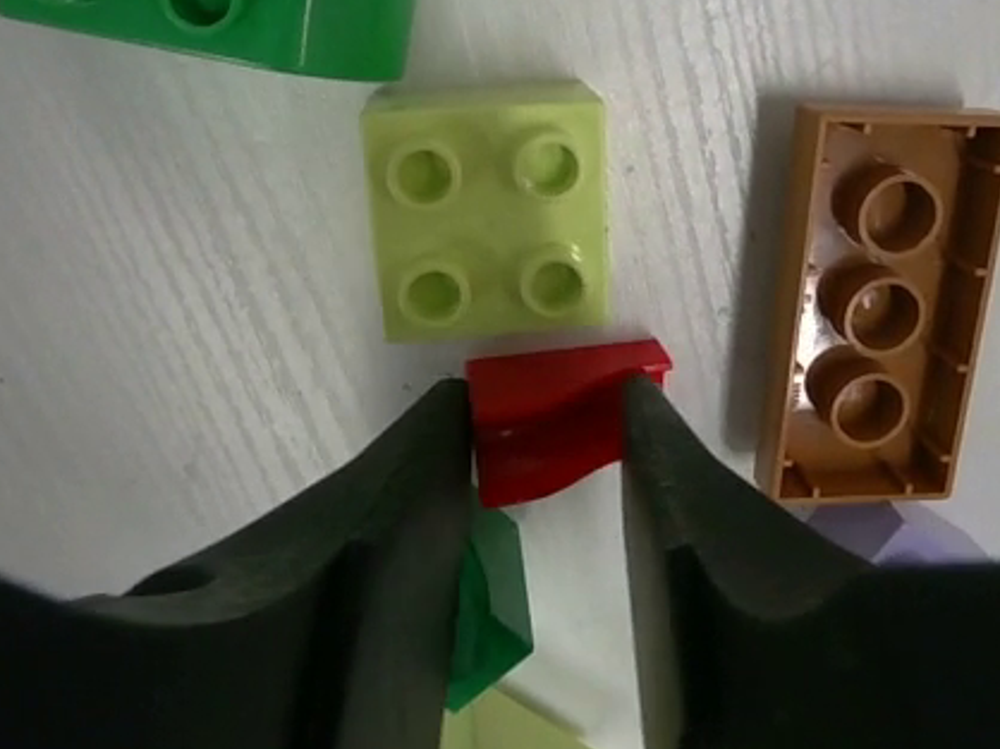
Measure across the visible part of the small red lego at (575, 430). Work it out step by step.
Actual size ≈ 2.0 cm
Edge pixels: (565, 350), (581, 478)
Size in the image = sqrt((581 - 565)^2 + (478 - 350)^2) = 129 px
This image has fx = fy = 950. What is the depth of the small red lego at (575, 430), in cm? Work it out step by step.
Depth = focal length * actual size / size in the image = 950 * 2.0 / 129 = 14.7 cm
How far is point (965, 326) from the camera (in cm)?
14.8
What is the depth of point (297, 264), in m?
0.142
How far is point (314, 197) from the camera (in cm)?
13.9
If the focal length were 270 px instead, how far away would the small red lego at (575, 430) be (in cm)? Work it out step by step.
Depth = focal length * actual size / size in the image = 270 * 2.0 / 129 = 4.2 cm
